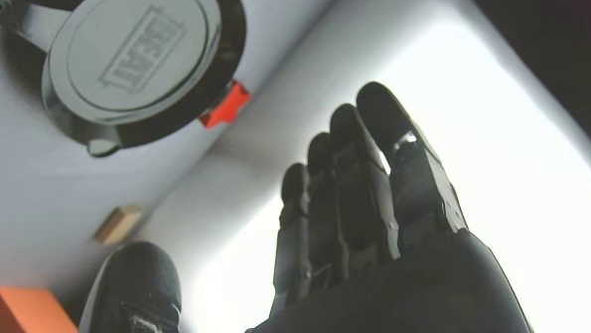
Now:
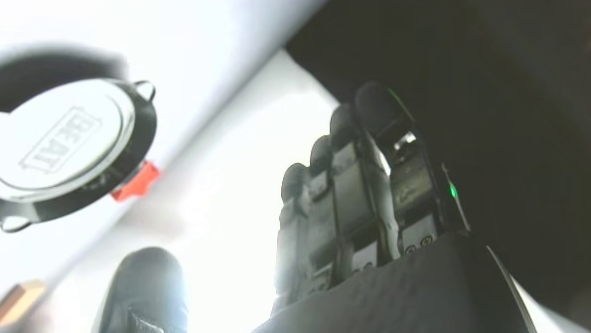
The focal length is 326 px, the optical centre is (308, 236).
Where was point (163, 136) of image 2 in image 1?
[254, 48]
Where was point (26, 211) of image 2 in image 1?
[111, 134]
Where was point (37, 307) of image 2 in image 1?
[138, 229]
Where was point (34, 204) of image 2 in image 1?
[117, 127]
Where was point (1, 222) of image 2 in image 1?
[87, 145]
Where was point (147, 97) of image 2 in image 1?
out of view
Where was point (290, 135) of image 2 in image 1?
[406, 48]
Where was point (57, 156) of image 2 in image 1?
[139, 72]
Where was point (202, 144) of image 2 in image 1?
[298, 61]
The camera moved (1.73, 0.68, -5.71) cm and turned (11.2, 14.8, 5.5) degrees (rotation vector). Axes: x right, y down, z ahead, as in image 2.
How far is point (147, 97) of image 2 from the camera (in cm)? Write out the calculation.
In image 1: out of view, so can't triangulate
Estimated depth ≈ 29.8 cm
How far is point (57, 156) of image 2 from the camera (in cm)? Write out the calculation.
In image 1: (139, 72)
Lens distortion: small
With the camera's turn undone = (139, 72) rotated by (-11.2, -14.8, -5.5) degrees = (18, 145)
Shift in x = 18 - 57 = -39 px
Pixels from centre = 18 - 308 = -290 px
Depth = (focal length * move right - pixels from centre * move ahead) / shift = (326 * 1.73 - (-290) * (-5.71)) / (-39) = (563.98 - 1655.9) / (-39) = -1091.92 / (-39) = 28.0 cm
